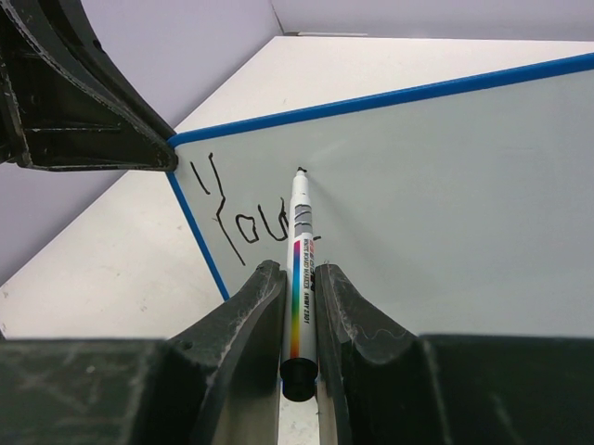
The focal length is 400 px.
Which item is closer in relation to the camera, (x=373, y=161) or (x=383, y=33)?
(x=373, y=161)

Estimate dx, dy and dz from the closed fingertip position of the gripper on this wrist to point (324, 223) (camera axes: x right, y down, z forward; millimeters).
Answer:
(15, -17, 87)

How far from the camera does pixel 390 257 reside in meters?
0.234

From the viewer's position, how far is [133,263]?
532mm

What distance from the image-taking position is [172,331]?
43.4cm

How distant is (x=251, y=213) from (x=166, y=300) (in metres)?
0.266

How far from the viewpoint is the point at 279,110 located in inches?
25.41

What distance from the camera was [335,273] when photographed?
4.88 inches

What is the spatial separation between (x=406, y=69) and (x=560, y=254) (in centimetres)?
46.6

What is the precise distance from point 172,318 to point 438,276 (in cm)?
31.5

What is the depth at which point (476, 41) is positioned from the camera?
57.5 centimetres

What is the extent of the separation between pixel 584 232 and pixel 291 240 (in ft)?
0.478

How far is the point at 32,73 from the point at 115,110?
44 millimetres

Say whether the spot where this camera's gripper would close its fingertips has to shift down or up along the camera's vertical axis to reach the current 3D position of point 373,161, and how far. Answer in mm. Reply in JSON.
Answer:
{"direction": "up", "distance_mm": 49}

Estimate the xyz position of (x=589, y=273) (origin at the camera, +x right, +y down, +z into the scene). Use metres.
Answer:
(0.151, 0.026, 0.201)

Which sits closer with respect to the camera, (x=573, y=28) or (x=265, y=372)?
(x=265, y=372)

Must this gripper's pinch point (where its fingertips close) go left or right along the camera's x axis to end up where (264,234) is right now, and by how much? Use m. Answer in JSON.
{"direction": "left", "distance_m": 0.022}

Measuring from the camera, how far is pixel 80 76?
0.700 feet

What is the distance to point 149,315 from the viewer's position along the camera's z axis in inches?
18.14

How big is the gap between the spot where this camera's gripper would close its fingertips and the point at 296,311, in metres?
0.033

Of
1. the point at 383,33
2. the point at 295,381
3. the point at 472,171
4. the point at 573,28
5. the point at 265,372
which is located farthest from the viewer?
the point at 383,33

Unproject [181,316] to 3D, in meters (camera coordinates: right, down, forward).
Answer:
(-0.125, 0.103, 0.442)

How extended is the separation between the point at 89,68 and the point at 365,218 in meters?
0.178

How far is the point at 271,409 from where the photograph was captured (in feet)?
0.298

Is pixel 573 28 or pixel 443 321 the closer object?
pixel 443 321

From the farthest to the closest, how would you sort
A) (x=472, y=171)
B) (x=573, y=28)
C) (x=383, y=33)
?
(x=383, y=33)
(x=573, y=28)
(x=472, y=171)

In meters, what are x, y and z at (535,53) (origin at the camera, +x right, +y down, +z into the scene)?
(0.310, -0.220, 0.509)
